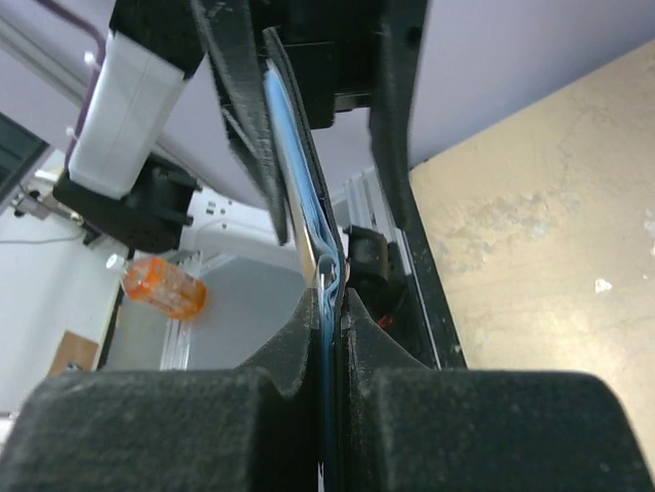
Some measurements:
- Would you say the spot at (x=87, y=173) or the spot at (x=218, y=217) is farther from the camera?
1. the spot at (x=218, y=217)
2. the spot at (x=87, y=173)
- 1.
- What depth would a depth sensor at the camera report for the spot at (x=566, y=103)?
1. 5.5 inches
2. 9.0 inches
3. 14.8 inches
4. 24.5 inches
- 4.
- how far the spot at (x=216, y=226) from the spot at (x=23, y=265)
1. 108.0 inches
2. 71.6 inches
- 1.
